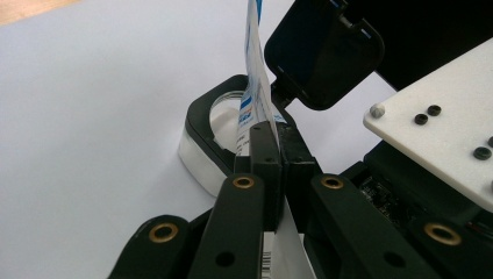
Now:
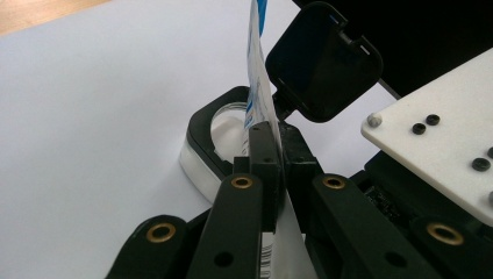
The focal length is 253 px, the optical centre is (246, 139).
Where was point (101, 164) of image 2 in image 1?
[99, 157]
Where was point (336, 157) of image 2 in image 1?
[336, 148]
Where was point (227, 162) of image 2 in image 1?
[227, 150]
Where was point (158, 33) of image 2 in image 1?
[155, 24]
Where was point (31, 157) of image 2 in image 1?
[28, 150]
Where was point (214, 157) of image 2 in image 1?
[213, 146]
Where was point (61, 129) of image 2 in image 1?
[57, 122]
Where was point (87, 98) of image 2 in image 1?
[84, 90]
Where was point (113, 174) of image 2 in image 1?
[111, 167]
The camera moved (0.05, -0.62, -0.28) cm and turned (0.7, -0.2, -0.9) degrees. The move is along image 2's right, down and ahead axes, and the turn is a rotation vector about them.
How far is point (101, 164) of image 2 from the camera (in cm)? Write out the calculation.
Match in image 1: (99, 157)
Lens distortion: small
Without the rotation = (99, 157) rotated by (-0.7, 0.2, 0.9) degrees = (100, 158)
Shift in y = 158 - 164 = -6 px, too small to triangulate
Estimated depth: about 22.9 cm
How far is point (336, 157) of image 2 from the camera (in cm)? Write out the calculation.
Match in image 1: (336, 148)
Lens distortion: small
Without the rotation = (336, 148) rotated by (-0.7, 0.2, 0.9) degrees = (337, 153)
Shift in y = 153 - 157 = -4 px, too small to triangulate
Estimated depth: about 32.1 cm
